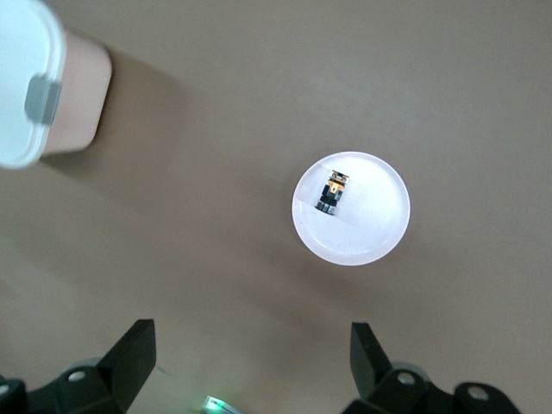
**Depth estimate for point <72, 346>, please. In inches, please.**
approximately 28.7 in

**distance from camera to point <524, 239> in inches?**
approximately 19.9 in

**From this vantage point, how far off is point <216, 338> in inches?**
approximately 25.5 in

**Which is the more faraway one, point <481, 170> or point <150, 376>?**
point <150, 376>

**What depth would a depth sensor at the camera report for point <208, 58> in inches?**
approximately 21.8 in

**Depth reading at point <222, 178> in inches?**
approximately 23.1 in

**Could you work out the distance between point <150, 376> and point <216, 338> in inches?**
approximately 7.4 in

